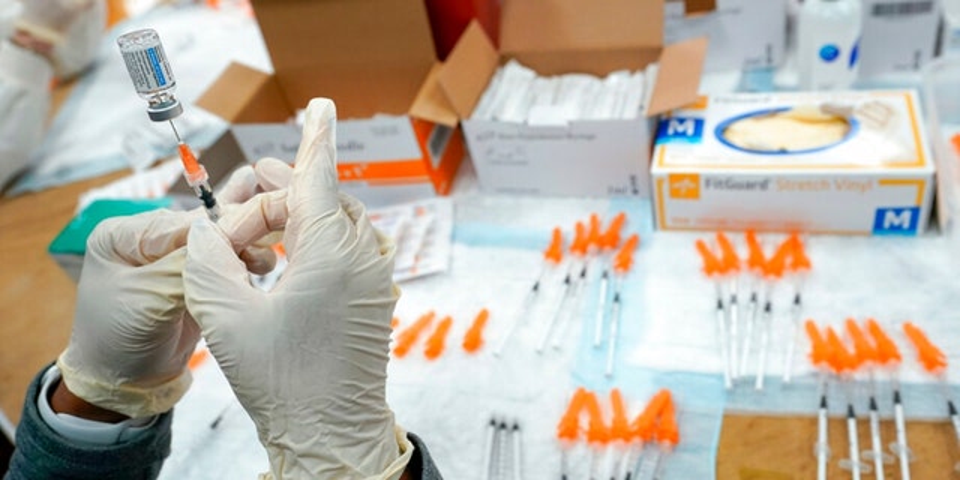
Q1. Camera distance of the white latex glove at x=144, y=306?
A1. Roughly 67.0 cm.

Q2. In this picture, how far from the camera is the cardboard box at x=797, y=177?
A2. The cardboard box at x=797, y=177 sits about 82.0 cm away.

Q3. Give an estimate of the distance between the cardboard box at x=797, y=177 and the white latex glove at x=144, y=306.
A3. My estimate is 44.5 cm.

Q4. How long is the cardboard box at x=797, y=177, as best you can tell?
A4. It's about 20.0 cm long.

